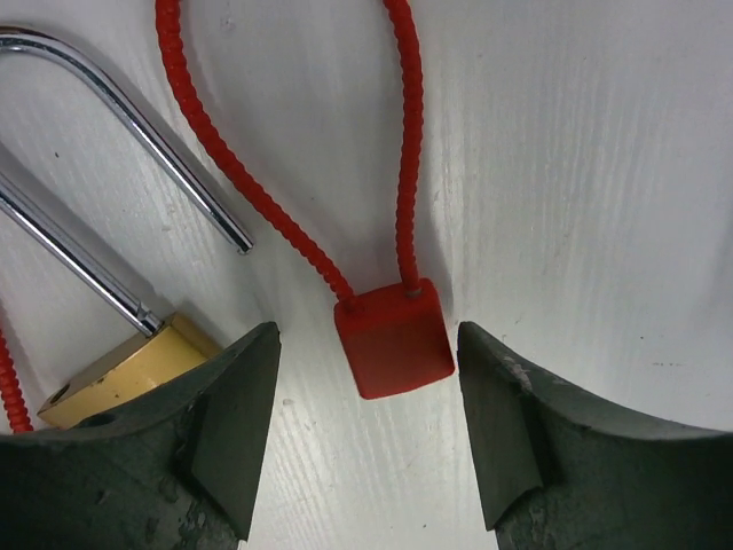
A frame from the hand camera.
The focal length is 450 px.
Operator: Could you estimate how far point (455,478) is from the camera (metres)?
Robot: ~0.200 m.
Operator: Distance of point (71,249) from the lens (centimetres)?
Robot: ~12.6 cm.
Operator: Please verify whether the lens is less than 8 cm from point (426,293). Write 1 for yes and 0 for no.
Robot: 0
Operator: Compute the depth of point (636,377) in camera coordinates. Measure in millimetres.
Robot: ~184 mm.
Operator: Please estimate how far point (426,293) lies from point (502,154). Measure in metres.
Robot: ~0.048 m.
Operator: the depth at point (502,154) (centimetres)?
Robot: ~13.3 cm.
